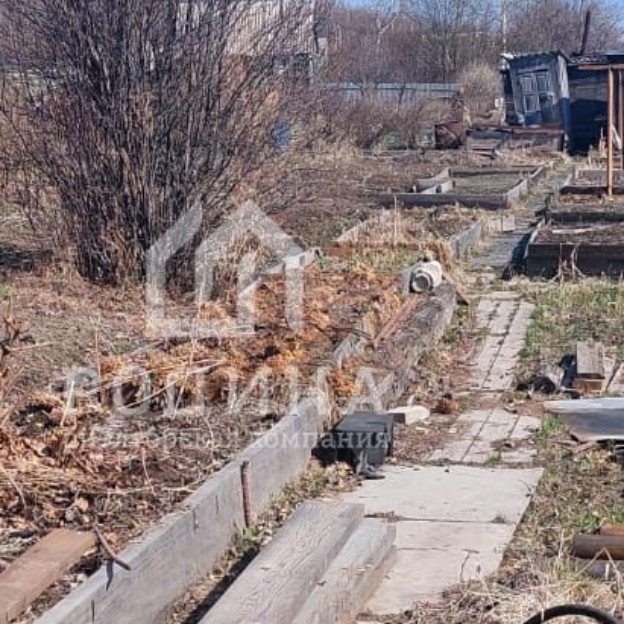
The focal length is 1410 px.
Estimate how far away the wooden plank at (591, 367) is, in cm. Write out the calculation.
Endpoints: (591, 340), (588, 394)
Physical size: about 36.2 cm
Size in the image = sqrt((591 - 588)^2 + (394 - 340)^2) = 54 px
Depth = focal length * physical size / size in the image = 1410 * 36.2 / 54 = 945.2 cm
